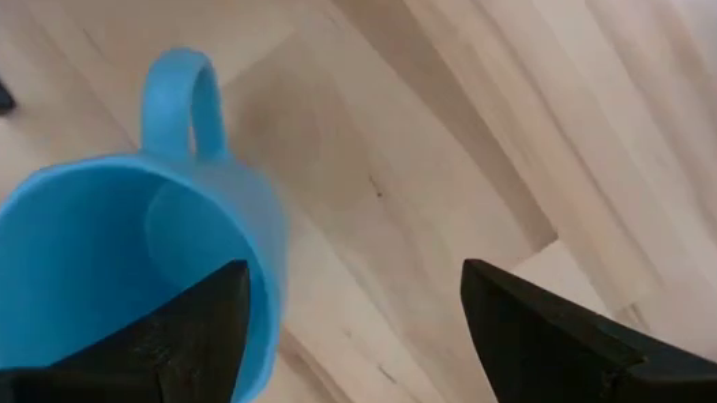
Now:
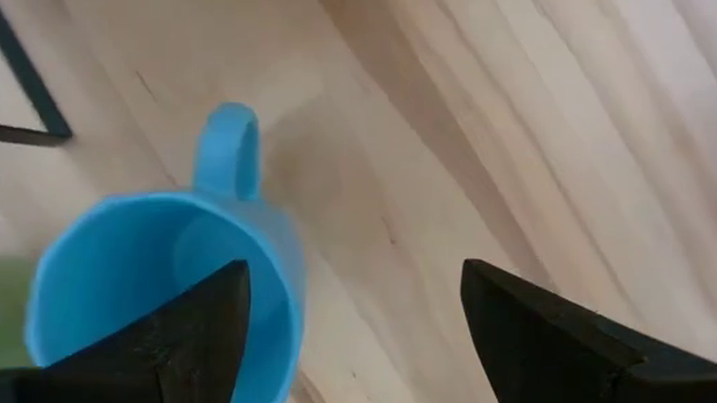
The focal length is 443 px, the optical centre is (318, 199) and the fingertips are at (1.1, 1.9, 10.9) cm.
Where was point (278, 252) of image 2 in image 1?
[251, 224]
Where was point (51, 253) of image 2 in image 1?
out of view
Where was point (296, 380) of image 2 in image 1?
[286, 344]
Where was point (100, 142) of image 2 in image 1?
[48, 109]
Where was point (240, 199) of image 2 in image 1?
[201, 160]
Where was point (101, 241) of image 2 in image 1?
[43, 218]
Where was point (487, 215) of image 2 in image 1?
[478, 158]
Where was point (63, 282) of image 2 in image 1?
[4, 266]
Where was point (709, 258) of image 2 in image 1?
[712, 182]
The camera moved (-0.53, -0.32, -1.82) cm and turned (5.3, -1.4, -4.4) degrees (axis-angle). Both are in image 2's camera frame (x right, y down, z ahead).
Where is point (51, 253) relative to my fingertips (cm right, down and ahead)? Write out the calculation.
Same point in image 1: out of view, so can't triangulate
Estimated depth ≈ 13.7 cm
Right of the camera = (x - centre x) * depth / focal length = (51 - 318) * 13.7 / 443 = -8.3 cm
Down from the camera = (y - centre y) * depth / focal length = (253 - 199) * 13.7 / 443 = 1.7 cm
Offset = (right, down, depth) - fingertips = (-8.3, 1.7, 13.7) - (1.1, 1.9, 10.9) = (-9.4, -0.2, 2.8) cm
Between the fingers? no
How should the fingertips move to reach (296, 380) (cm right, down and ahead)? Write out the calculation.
Same point in image 1: (286, 344)
Lens distortion: small
Without the rotation = (286, 344) rotated by (-5.3, 1.4, 4.4) degrees = (283, 388)
Parallax in x = 283 - 296 = -13 px
Pixels from centre = 283 - 318 = -35 px
Depth = (focal length * move right - pixels from centre * move ahead) / parallax = (443 * (-0.53) - (-35) * (-1.82)) / (-13) = (-234.79 - 63.7) / (-13) = -298.49 / (-13) = 23.0 cm
Right of the camera = (x - centre x) * depth / focal length = (296 - 318) * 23.0 / 443 = -1.1 cm
Down from the camera = (y - centre y) * depth / focal length = (380 - 199) * 23.0 / 443 = 9.4 cm
Offset = (right, down, depth) - fingertips = (-1.1, 9.4, 23.0) - (1.1, 1.9, 10.9) = (-2.2, 7.5, 12.1) cm
Between the fingers? no
